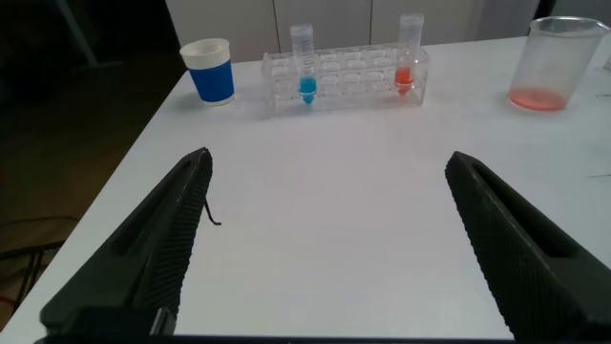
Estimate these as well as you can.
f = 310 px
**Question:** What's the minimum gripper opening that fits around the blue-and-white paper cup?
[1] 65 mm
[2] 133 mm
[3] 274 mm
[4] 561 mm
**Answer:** [1] 65 mm

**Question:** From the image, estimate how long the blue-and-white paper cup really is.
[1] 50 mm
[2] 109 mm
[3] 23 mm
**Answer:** [2] 109 mm

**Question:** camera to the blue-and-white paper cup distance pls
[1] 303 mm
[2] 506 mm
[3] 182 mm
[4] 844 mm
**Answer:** [2] 506 mm

